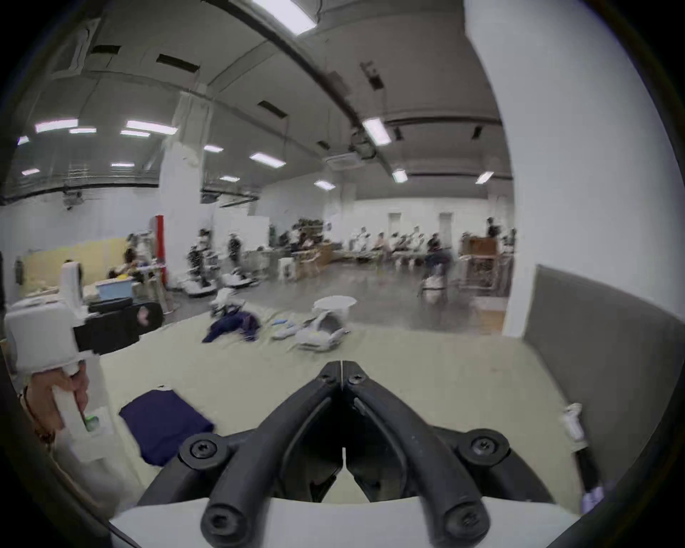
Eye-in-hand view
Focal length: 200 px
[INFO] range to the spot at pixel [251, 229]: 534 cm.
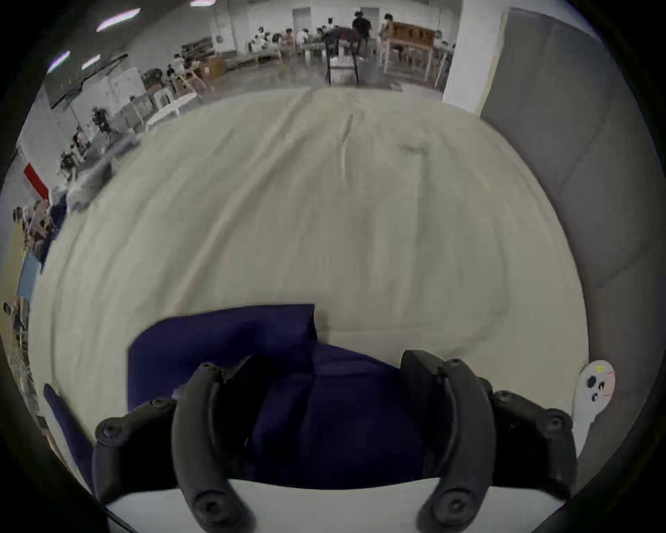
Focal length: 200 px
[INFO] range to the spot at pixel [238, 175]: 17 cm.
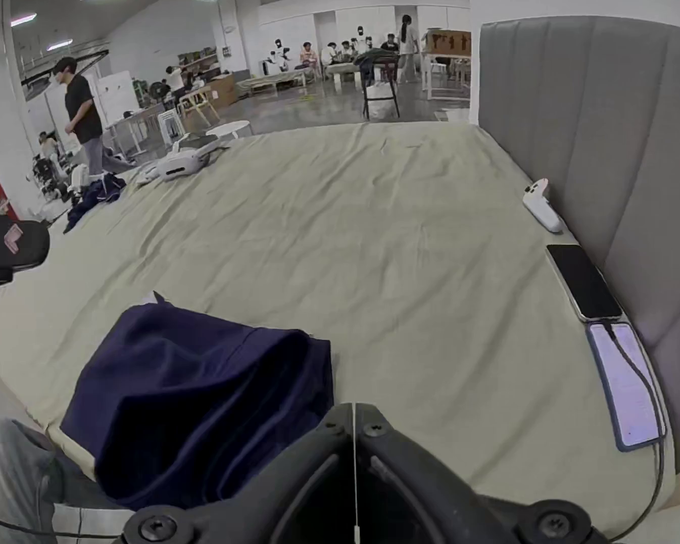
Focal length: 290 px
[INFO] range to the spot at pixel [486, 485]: 18 cm.
